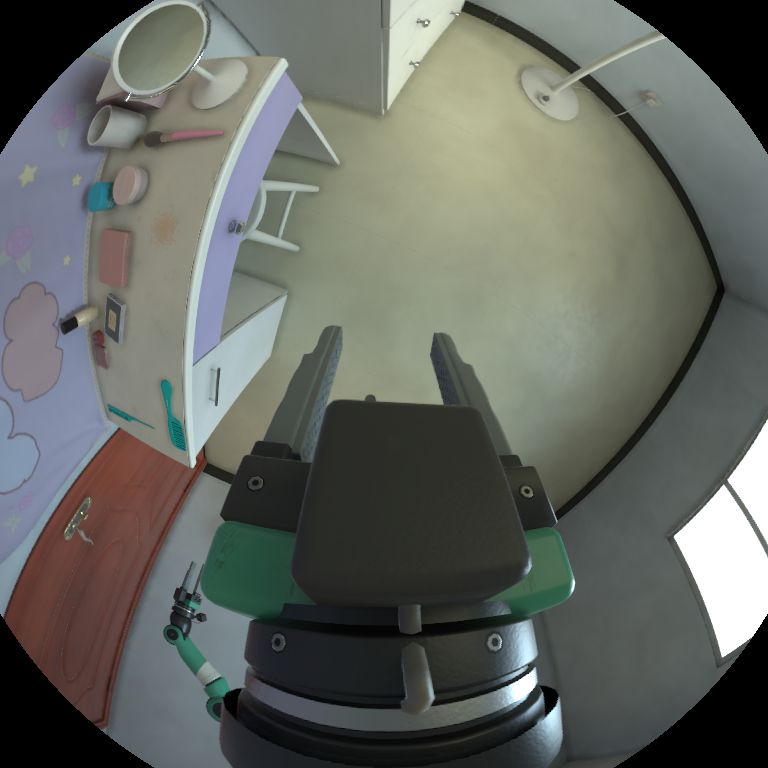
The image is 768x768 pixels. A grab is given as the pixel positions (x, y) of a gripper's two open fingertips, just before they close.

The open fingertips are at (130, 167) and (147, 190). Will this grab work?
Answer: Yes

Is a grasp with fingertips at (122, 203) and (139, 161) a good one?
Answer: Yes

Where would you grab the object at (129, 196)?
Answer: [[129, 208], [141, 161]]

